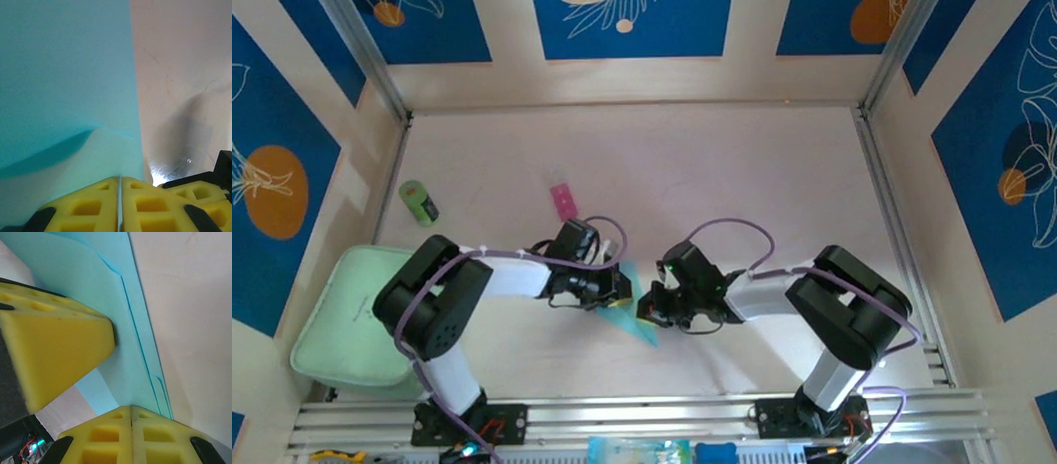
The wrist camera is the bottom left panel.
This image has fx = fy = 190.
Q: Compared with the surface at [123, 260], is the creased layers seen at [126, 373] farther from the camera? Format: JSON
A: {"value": true}
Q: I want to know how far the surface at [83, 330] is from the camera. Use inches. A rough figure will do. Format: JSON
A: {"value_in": 3}
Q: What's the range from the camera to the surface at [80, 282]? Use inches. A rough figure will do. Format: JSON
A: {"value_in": 4}
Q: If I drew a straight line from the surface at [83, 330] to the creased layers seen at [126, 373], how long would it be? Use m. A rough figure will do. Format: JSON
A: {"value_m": 0.03}
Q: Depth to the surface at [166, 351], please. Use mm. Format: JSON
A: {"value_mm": 65}
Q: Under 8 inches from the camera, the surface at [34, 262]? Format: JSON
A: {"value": true}
